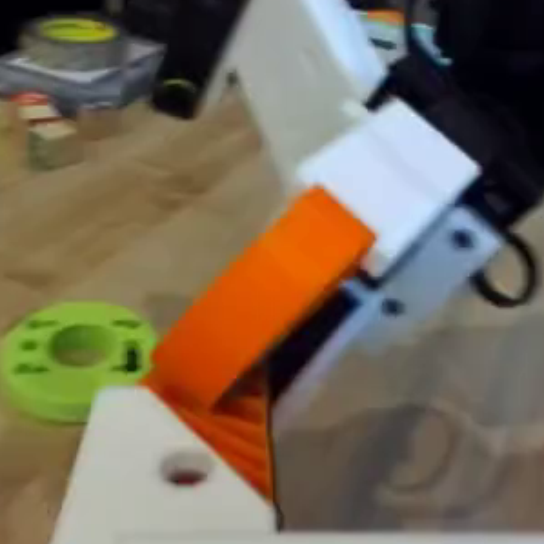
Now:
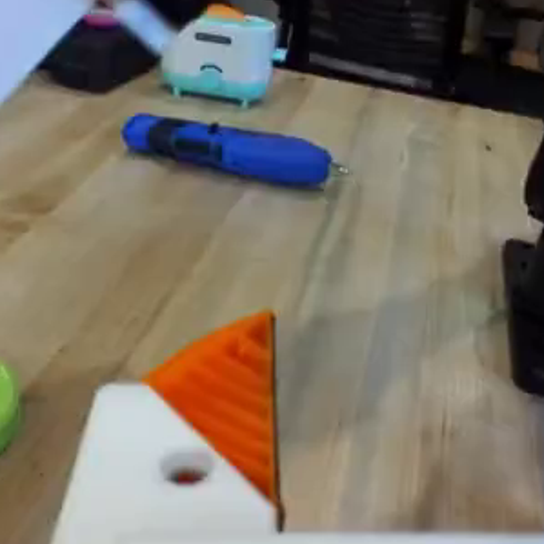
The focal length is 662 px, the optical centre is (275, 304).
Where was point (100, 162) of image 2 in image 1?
[254, 153]
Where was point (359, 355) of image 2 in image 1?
[486, 369]
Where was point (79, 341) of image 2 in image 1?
hidden
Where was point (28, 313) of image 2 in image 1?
[173, 284]
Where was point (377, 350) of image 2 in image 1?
[505, 366]
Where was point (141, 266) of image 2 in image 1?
hidden
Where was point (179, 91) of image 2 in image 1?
hidden
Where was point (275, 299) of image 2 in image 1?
hidden
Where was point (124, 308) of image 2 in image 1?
hidden
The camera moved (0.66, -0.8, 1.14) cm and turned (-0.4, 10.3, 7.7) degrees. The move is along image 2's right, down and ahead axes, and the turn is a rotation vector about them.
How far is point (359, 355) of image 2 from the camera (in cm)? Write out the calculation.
In image 1: (486, 369)
Lens distortion: small
Without the rotation = (486, 369) rotated by (0.4, -10.3, -7.7) degrees = (367, 342)
Shift in y = 342 - 355 = -13 px
Pixels from centre = 342 - 304 = 38 px
Depth = (focal length * move down - pixels from centre * move ahead) / shift = (662 * (-0.8) - 38 * 1.14) / (-13) = (-529.6 - 43.32) / (-13) = -572.92 / (-13) = 44.1 cm
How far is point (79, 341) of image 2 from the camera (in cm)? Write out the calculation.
In image 1: hidden, so can't triangulate
Depth ≈ 42.6 cm
